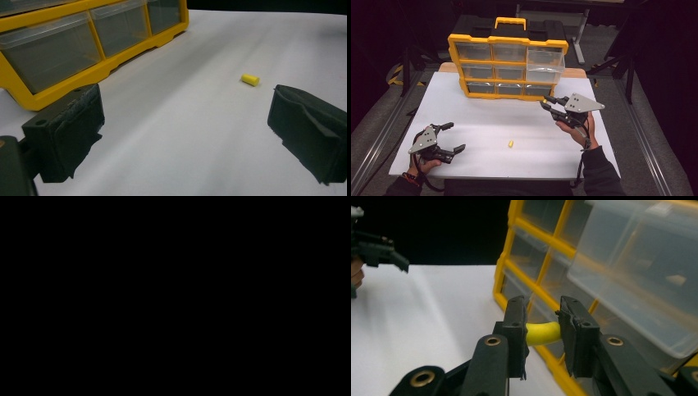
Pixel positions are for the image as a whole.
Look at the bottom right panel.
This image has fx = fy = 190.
> From where the camera stands, is pixel 360,248 or pixel 638,266 closer?
pixel 638,266
> How far is pixel 610,298 from where the picture was taken? In inches, please. Digits only.
6.1
> i need the depth for pixel 603,388
In inches, please. Digits only.
2.7
> Tell me which of pixel 528,207 and pixel 417,286 sits nearer to the lens.
pixel 528,207
> distance pixel 417,286 and pixel 528,207
In inches, please. Digits only.
12.6
> depth of pixel 697,275
In inches, please. Digits only.
4.4
> If I drew a straight line from pixel 610,298 to pixel 360,248, how long would it be? In inches, please. Digits only.
15.4
